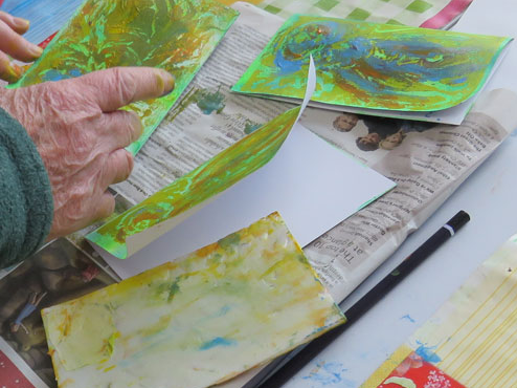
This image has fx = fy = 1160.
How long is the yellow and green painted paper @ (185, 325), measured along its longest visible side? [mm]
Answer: 165 millimeters
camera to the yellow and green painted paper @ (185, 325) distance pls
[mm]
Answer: 685 millimeters
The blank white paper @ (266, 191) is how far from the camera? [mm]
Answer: 745 millimeters
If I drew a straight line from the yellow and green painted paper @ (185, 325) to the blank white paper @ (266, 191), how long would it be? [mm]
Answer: 115 millimeters
